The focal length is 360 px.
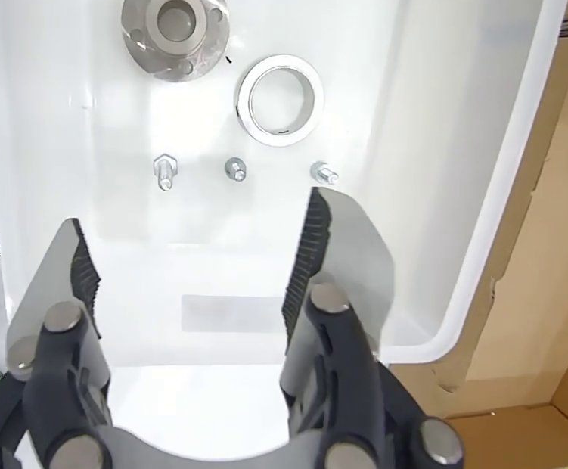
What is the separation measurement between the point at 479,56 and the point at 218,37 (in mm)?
160

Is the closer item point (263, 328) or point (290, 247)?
point (263, 328)

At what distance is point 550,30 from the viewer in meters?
0.138

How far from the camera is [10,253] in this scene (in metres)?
0.116

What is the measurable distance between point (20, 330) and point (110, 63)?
157 mm

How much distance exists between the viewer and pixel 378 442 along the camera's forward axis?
0.068 meters

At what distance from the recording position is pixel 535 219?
0.303 meters

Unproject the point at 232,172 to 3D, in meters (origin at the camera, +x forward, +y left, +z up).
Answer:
(0.221, 0.034, 0.038)

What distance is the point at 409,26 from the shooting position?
0.709 feet

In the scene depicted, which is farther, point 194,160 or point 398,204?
point 398,204

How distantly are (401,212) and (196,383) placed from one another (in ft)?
0.660

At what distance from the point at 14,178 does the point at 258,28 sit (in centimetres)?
14.8

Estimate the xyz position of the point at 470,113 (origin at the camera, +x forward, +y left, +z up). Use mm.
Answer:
(241, -114, 75)

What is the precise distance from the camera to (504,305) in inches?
13.04

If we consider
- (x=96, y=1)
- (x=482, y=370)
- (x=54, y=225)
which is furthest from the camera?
(x=482, y=370)

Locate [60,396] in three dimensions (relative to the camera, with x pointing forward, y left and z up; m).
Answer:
(0.064, 0.043, -0.032)

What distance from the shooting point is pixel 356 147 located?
0.779 feet

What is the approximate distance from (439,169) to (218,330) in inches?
7.25

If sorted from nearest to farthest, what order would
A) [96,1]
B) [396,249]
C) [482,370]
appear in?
1. [96,1]
2. [396,249]
3. [482,370]

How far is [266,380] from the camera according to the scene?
29.9 cm

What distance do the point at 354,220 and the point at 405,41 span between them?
162mm

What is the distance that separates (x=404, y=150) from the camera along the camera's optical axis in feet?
0.811

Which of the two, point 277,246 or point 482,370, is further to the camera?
point 482,370
